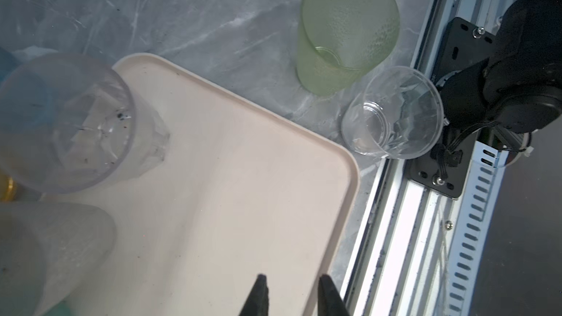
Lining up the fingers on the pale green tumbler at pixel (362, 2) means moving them 6.1 cm to the right and 10.0 cm up.
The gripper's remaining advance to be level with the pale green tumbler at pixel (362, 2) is 17.9 cm.
